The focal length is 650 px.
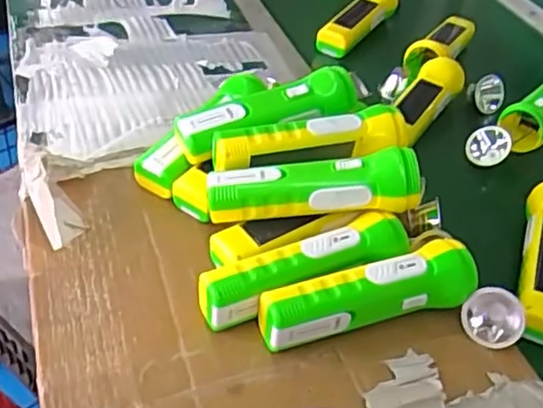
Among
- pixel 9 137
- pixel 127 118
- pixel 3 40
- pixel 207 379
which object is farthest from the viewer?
pixel 3 40

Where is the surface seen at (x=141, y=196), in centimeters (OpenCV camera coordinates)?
(-11.1, -0.6, 54.9)

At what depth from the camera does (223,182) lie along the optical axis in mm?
488

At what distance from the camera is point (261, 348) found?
1.463 ft

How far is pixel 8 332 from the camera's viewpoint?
1.013 meters

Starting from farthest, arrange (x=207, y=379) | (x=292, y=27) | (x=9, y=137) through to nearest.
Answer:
(x=9, y=137), (x=292, y=27), (x=207, y=379)

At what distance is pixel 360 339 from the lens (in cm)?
45.7

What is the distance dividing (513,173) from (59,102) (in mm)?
433

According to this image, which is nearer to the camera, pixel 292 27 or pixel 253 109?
pixel 253 109

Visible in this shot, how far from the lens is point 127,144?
57.9 centimetres

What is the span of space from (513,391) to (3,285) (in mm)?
906

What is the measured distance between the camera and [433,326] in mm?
468

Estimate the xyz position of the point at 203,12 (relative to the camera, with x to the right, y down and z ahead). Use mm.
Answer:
(-80, -225, 765)

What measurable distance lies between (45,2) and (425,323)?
570 mm

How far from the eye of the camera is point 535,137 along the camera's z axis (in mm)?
614

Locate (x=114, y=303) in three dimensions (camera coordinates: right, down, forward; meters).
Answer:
(-0.114, 0.072, 0.469)

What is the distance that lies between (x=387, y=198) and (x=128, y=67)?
13.60 inches

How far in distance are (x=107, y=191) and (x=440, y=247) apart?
27.6cm

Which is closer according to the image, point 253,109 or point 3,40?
point 253,109

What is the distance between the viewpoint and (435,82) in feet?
2.159

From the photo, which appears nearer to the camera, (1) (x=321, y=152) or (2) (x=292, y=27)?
(1) (x=321, y=152)

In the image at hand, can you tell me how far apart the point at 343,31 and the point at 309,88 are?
221 mm

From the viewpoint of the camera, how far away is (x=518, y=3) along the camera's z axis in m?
0.830
